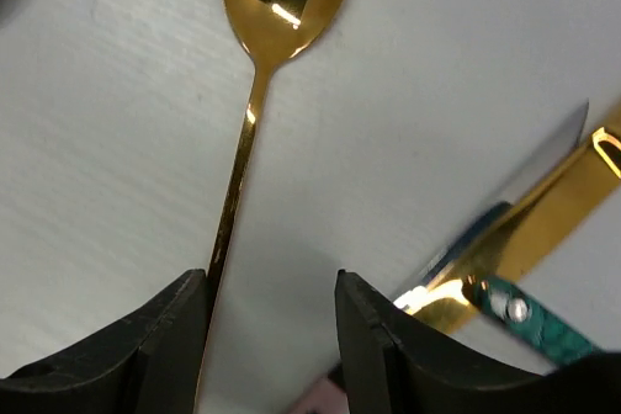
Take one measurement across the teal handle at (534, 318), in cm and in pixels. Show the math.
Physical size ~ 1.3 cm
Edge pixels: (521, 339), (543, 306)
Size in the image = sqrt((543 - 521)**2 + (339 - 306)**2) = 40 px
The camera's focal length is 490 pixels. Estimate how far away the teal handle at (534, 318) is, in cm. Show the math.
Distance from the camera = focal length * physical size / size in the image = 490 * 1.3 / 40 = 15.9 cm
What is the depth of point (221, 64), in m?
0.15
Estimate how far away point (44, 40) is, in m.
0.15
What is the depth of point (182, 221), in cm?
15.4
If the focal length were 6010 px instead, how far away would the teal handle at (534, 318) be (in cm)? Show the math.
Distance from the camera = focal length * physical size / size in the image = 6010 * 1.3 / 40 = 195.3 cm
